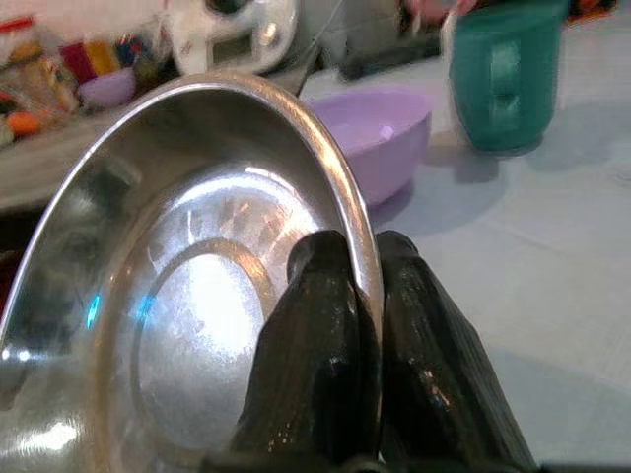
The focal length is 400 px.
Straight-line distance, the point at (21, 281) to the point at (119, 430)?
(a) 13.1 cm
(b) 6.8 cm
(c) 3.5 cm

b

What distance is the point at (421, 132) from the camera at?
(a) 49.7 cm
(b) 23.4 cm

b

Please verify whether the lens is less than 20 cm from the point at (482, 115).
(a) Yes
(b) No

b

